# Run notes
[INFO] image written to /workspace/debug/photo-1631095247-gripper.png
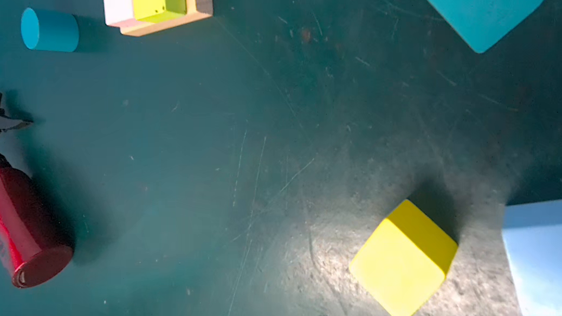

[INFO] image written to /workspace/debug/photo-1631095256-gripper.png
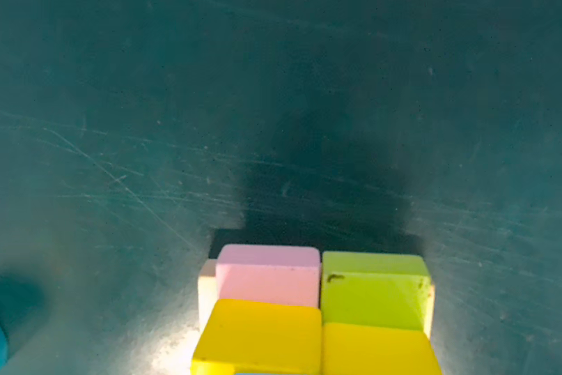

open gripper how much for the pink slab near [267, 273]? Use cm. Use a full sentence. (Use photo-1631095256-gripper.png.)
The physical width of the pink slab near [267, 273] comes out to 1.6 centimeters.

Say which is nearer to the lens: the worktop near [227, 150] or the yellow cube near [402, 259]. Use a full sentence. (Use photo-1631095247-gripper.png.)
Of the worktop near [227, 150] and the yellow cube near [402, 259], the shallower in depth is the yellow cube.

